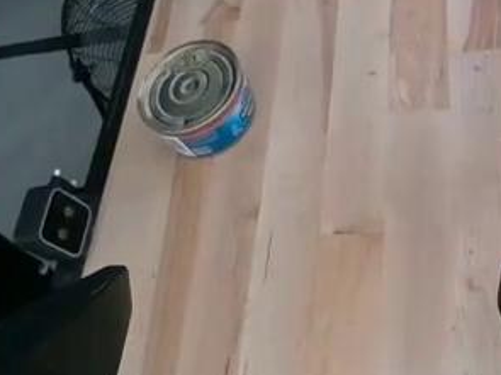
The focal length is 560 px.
Depth estimate for the can at [197, 102], please. Give it in cm. Return JSON.
Answer:
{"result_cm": 41.2}
Do you know how wide the can at [197, 102] is, in cm? Return JSON.
Answer:
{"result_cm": 8.1}
